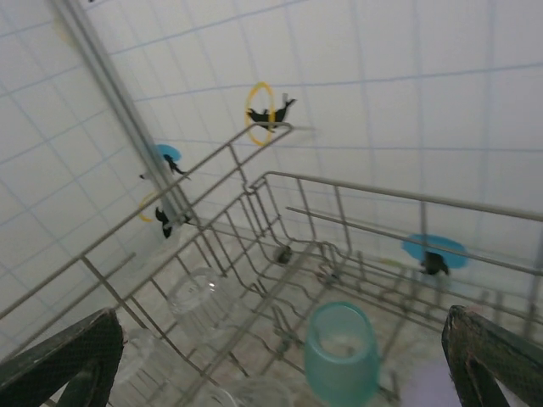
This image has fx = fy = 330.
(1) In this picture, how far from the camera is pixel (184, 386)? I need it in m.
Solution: About 0.418 m
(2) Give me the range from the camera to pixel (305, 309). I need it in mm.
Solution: About 477 mm
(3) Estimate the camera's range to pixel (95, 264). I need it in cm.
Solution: About 67.6 cm
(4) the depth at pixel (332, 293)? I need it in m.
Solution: About 0.489 m
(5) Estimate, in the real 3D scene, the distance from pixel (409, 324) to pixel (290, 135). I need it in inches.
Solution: About 11.8 in
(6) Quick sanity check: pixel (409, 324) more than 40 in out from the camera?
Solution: No
